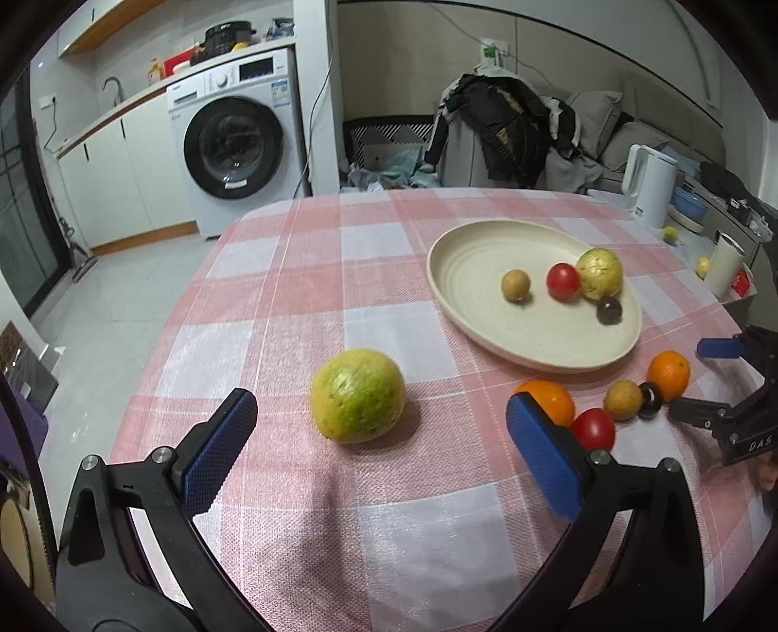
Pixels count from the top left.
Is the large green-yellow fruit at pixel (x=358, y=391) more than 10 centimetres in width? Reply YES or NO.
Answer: NO
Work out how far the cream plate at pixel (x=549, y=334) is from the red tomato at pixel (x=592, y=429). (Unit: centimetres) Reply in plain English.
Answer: Measured point to point, the cream plate at pixel (x=549, y=334) and the red tomato at pixel (x=592, y=429) are 9.2 centimetres apart.
